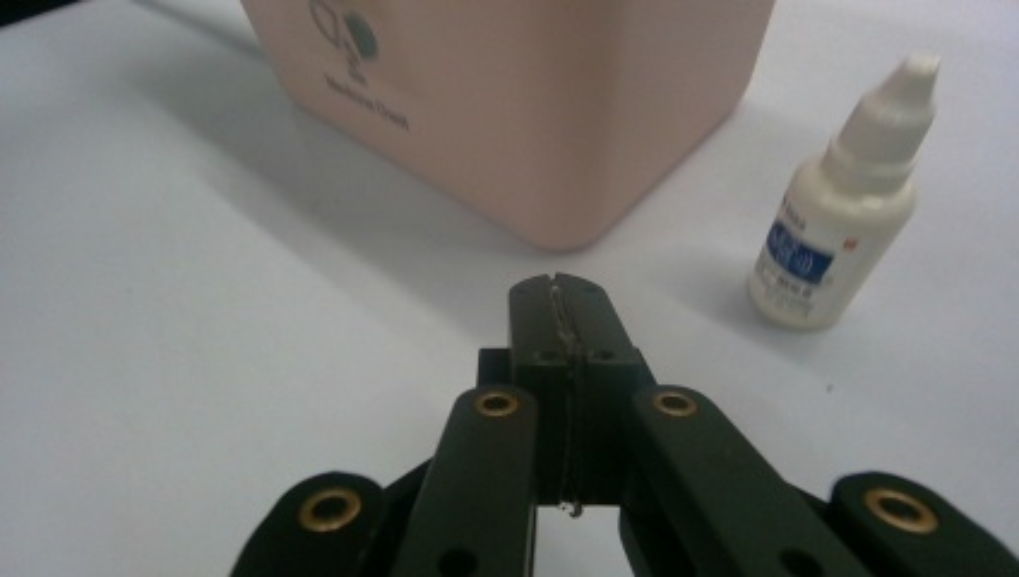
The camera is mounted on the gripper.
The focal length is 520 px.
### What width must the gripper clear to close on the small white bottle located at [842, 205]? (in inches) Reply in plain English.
A gripper closing on the small white bottle located at [842, 205] needs an opening of about 1.1 inches.

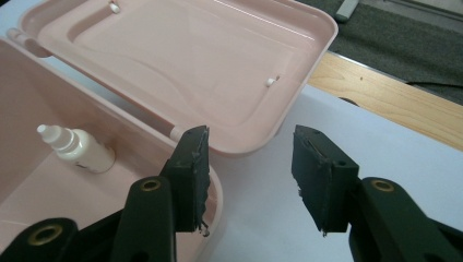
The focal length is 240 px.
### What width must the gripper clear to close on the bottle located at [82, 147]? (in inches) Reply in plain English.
A gripper closing on the bottle located at [82, 147] needs an opening of about 1.2 inches.

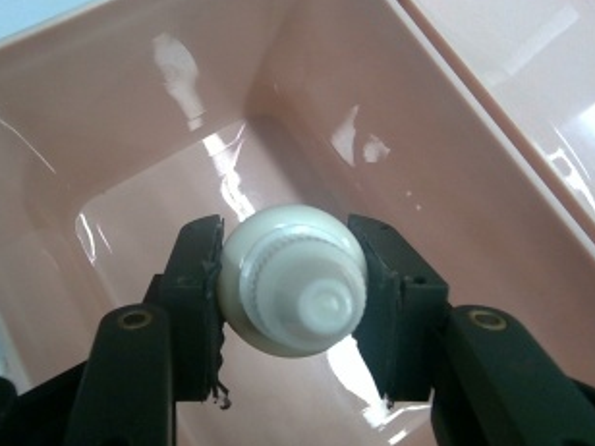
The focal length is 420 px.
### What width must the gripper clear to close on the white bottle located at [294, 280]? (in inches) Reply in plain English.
A gripper closing on the white bottle located at [294, 280] needs an opening of about 1.1 inches.

